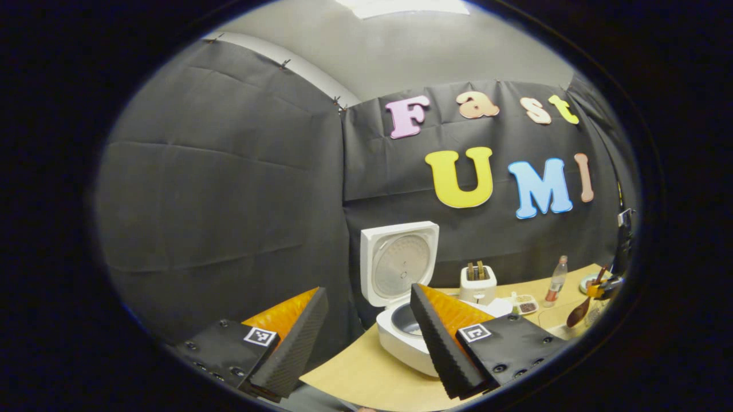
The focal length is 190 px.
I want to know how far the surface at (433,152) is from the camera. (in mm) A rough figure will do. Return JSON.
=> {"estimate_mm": 894}
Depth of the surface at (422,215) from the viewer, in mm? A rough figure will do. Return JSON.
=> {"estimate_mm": 900}
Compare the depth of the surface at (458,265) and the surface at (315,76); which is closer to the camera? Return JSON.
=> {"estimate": "surface at (458,265)"}
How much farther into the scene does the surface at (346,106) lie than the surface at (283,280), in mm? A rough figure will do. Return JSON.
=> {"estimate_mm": 618}
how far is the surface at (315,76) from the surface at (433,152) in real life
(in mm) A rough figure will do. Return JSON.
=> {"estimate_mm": 2176}
